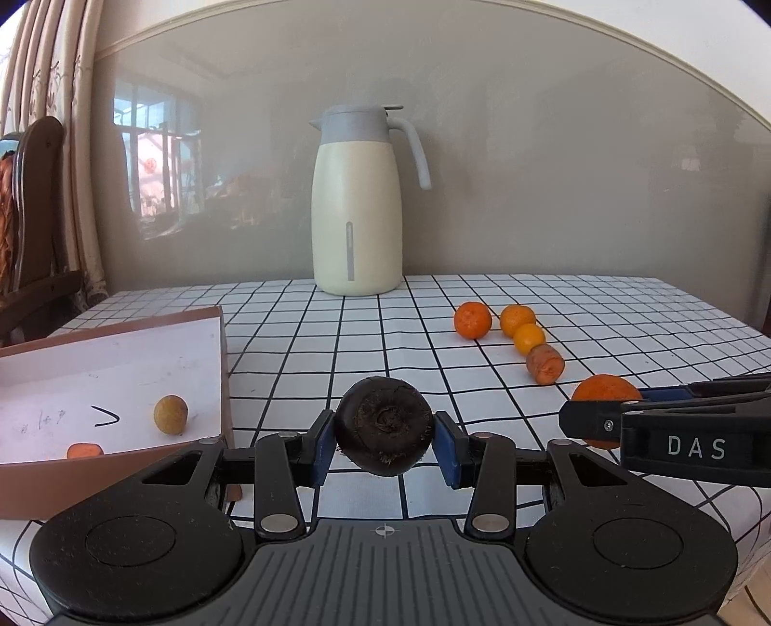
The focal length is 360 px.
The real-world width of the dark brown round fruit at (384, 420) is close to 3.9 cm.
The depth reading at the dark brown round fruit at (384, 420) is 13.6 cm.
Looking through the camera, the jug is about 44.3 cm away.
